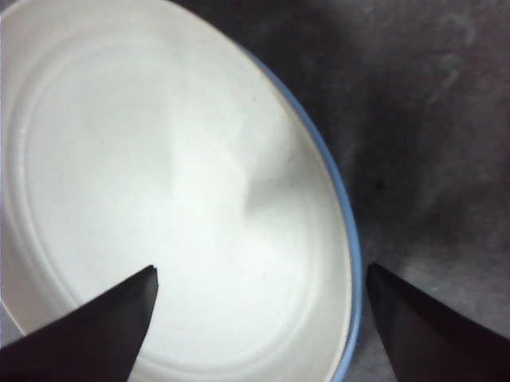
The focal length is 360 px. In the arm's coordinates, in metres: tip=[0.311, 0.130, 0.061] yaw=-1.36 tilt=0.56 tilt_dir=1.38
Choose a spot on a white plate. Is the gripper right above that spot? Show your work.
White plate: at (154, 149)
Going straight down, the gripper lands at: (302, 249)
Error right in the image ≈ -0.077 m
Error up in the image ≈ 0.040 m
Image right, in the arm's axes = (cos(yaw), sin(yaw)) = (cos(-1.36), sin(-1.36)) = (0.209, -0.978)
Image up, in the arm's axes = (-sin(yaw), cos(yaw)) = (0.978, 0.209)
Move = error right × image right + error up × image up = -0.077 × (0.209, -0.978) + 0.040 × (0.978, 0.209) = (0.023, 0.084) m
New position = tip + move = (0.311, 0.130) + (0.023, 0.084) = (0.334, 0.214) m
Distance to move = √(0.023² + 0.084²) = 0.087 m
Lined up (within 0.02 m)? 0.087 ≥ 0.02, so no
